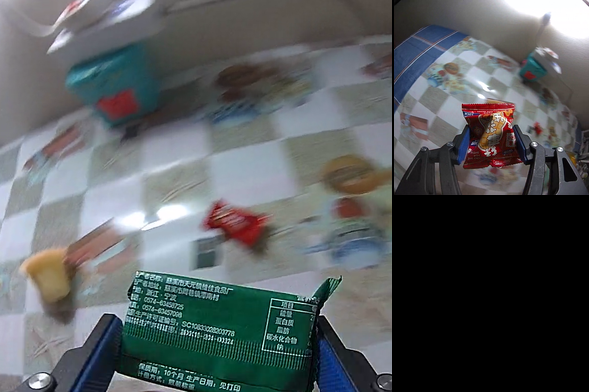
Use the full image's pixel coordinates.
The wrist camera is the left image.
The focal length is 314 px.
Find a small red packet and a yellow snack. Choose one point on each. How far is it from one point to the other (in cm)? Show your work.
Small red packet: at (235, 224), depth ~ 22.6 cm
Yellow snack: at (50, 279), depth ~ 23.5 cm
Gap across the image ~ 15.8 cm
Depth gap = 23.5 - 22.6 = 0.9 cm
Straight-line distance = sqrt(gap across the image**2 + depth gap**2) = sqrt(15.8**2 + 0.9**2) = 15.8 cm
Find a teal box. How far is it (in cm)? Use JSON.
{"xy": [116, 82], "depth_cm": 27.3}
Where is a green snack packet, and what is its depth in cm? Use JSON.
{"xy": [225, 335], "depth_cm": 10.1}
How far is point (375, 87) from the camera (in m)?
0.267
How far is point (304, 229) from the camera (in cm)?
22.7
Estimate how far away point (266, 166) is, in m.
0.258
